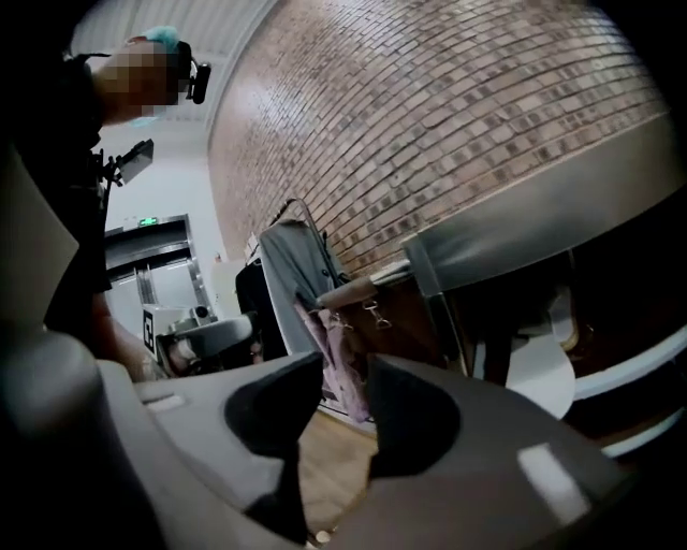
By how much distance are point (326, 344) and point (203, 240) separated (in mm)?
3067

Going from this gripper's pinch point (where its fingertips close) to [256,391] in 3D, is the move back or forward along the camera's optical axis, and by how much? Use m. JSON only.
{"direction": "back", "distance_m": 0.055}

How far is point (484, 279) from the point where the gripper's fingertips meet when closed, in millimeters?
171

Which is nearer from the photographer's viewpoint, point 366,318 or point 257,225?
point 366,318

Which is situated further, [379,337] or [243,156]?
[243,156]

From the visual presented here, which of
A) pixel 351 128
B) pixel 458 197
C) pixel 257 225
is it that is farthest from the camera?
pixel 257 225

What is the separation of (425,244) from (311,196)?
2.970 ft

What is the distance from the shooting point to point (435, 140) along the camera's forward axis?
463mm

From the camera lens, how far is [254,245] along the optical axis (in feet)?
5.210

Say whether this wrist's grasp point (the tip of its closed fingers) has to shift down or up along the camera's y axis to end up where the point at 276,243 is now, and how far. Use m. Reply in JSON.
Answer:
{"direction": "up", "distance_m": 0.167}

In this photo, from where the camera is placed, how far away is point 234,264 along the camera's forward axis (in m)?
1.767

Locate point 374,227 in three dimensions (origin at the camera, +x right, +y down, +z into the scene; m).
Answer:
(0.134, -0.216, 0.728)

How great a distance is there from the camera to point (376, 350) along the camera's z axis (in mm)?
333

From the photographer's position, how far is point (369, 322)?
0.309 m

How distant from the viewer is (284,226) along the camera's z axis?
0.649 m

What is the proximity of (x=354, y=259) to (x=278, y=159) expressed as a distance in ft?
3.233

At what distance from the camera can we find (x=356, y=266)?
0.847m

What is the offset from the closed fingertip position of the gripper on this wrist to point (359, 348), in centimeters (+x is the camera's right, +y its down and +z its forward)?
(4.0, 12.6, 26.1)

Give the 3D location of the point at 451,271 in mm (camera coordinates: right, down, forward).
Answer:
(123, -3, 169)

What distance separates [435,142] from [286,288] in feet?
2.524

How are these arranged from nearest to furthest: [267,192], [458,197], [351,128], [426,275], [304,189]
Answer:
[426,275] → [458,197] → [351,128] → [304,189] → [267,192]

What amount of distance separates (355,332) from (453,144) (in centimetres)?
71.5

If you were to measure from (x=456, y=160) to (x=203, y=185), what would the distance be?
4.055 meters

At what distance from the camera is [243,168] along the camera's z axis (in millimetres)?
1430

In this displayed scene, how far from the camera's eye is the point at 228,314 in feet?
5.240

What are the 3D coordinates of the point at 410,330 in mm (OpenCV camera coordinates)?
(113, 98, 262)

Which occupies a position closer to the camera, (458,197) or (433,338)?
(433,338)
